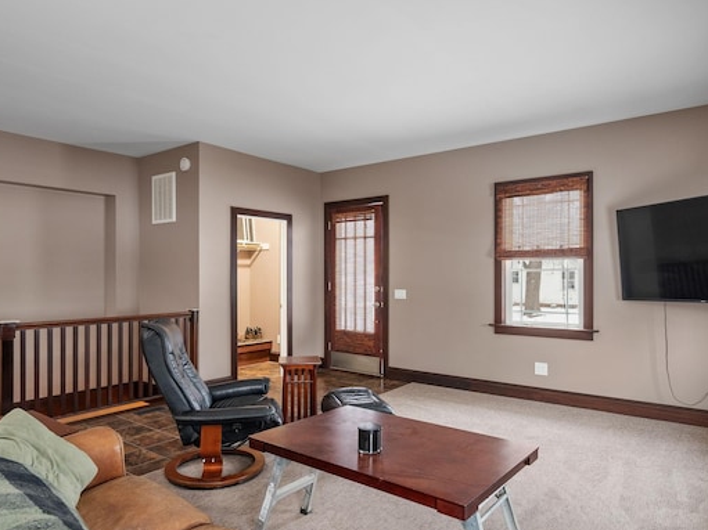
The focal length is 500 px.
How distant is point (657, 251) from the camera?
414 cm

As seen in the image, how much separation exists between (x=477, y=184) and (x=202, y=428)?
3.90m

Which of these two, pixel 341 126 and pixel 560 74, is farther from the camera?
pixel 341 126

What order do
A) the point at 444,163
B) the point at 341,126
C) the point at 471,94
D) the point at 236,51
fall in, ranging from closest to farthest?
1. the point at 236,51
2. the point at 471,94
3. the point at 341,126
4. the point at 444,163

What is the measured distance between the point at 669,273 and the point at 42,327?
17.0 ft

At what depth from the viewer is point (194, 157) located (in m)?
5.41

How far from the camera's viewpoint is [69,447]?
1.77m

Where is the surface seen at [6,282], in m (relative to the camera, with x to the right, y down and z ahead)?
(-3.60, 0.19, 5.18)

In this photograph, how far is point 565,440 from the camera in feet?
12.7

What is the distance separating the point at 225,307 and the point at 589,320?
12.6ft

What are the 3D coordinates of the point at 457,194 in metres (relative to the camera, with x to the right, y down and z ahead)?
(1.18, -0.80, 5.68)

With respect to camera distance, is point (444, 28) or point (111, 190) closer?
point (444, 28)

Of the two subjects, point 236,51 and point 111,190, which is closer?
point 236,51

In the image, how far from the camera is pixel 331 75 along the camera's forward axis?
366 centimetres

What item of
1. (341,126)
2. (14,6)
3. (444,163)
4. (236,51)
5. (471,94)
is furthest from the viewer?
(444,163)

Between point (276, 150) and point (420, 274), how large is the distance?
87.9 inches

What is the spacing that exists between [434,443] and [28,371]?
16.0ft

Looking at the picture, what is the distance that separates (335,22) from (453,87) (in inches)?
52.4

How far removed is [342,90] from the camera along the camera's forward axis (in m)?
3.97

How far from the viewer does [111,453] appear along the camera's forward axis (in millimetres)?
1955

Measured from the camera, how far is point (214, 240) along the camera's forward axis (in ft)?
18.1

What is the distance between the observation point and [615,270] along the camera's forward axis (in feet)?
15.2

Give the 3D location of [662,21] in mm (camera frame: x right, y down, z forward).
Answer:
(1771, -1396, 2861)
